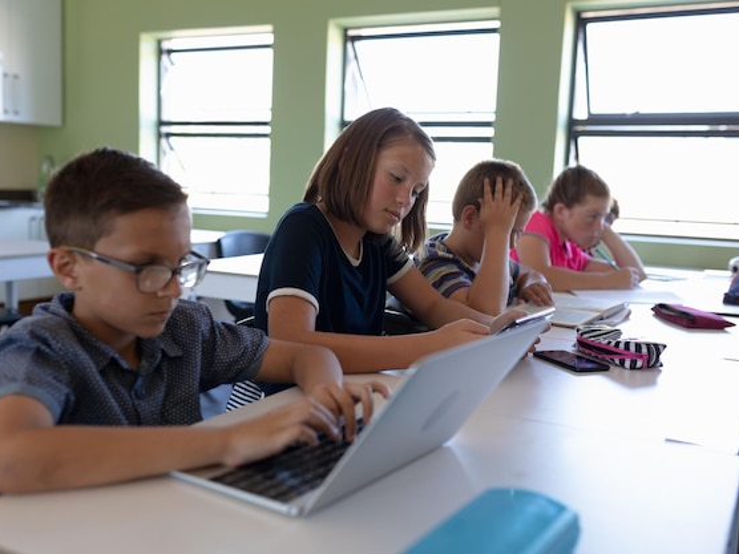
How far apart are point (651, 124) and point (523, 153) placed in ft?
2.39

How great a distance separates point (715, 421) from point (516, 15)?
3.42 metres

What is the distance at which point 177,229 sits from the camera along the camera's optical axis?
930 mm

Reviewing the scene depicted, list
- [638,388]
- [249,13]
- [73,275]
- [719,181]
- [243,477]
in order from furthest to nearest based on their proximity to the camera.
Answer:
[249,13], [719,181], [638,388], [73,275], [243,477]

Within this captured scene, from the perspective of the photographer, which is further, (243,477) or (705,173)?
(705,173)

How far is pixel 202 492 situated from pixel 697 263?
373cm

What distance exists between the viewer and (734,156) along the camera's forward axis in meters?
3.90

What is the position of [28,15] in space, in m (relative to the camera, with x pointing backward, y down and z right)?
(-5.31, -1.94, -2.53)

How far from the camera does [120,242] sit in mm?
885

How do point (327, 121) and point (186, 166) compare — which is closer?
point (327, 121)

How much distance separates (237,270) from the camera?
9.14 ft

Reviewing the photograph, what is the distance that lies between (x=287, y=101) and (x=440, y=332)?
148 inches

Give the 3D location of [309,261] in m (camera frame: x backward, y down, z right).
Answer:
(-1.32, -0.03, -0.11)

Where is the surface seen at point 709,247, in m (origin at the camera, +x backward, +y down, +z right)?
(-3.84, -0.16, 1.81)

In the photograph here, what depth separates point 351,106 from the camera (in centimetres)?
484

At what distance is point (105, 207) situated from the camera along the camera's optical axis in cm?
90

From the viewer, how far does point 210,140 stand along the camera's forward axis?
5.35 m

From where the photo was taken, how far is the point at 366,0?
443 cm

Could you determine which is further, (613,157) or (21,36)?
(21,36)

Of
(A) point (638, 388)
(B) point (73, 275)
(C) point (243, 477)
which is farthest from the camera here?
(A) point (638, 388)

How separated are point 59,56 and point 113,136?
81 cm

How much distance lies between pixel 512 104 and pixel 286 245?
10.0 feet

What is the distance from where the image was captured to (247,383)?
55.5 inches
